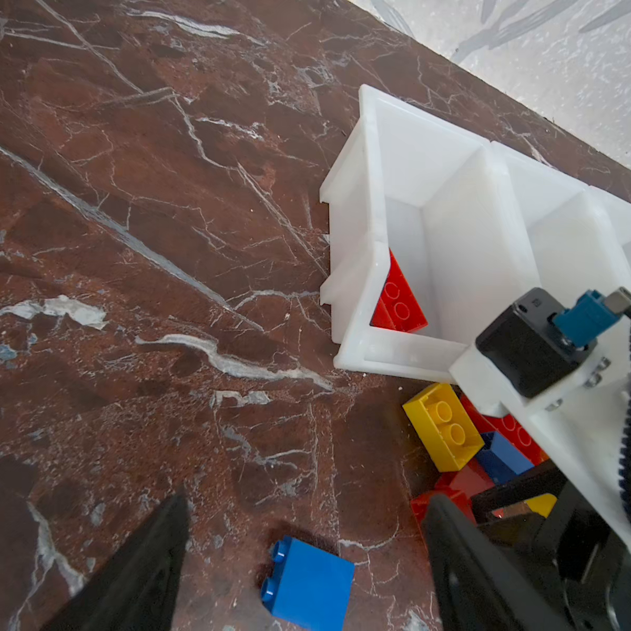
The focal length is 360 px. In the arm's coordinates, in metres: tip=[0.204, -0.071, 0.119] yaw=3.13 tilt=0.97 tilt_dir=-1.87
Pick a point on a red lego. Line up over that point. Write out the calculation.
Red lego: at (398, 305)
Where the gripper would land: (220, 507)
Error right in the picture ≈ 0.116 m
Error up in the picture ≈ 0.122 m
Picture right, in the arm's axes = (cos(yaw), sin(yaw)) = (cos(3.13), sin(3.13)) = (-1.000, 0.012)
Picture up, in the arm's axes = (-sin(yaw), cos(yaw)) = (-0.012, -1.000)
Move = error right * picture right + error up * picture up = 0.116 * (-1.000, 0.012) + 0.122 * (-0.012, -1.000) = (-0.117, -0.121) m
Goal = tip + move = (0.204, -0.071) + (-0.117, -0.121) = (0.087, -0.192) m
Length of the move = sqrt((-0.117)^2 + (-0.121)^2) = 0.168 m
Lined up before moving (within 0.02 m)? 0.168 >= 0.02, so no
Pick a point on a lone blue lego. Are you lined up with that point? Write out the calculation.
Lone blue lego: at (308, 579)
Where the gripper would land: (220, 507)
Error right in the picture ≈ 0.044 m
Error up in the picture ≈ -0.031 m
Picture right, in the arm's axes = (cos(yaw), sin(yaw)) = (cos(3.13), sin(3.13)) = (-1.000, 0.012)
Picture up, in the arm's axes = (-sin(yaw), cos(yaw)) = (-0.012, -1.000)
Move = error right * picture right + error up * picture up = 0.044 * (-1.000, 0.012) + (-0.031) * (-0.012, -1.000) = (-0.044, 0.032) m
Goal = tip + move = (0.204, -0.071) + (-0.044, 0.032) = (0.160, -0.039) m
Length of the move = sqrt((-0.044)^2 + 0.032^2) = 0.054 m
Lined up (within 0.02 m)? 0.054 >= 0.02, so no
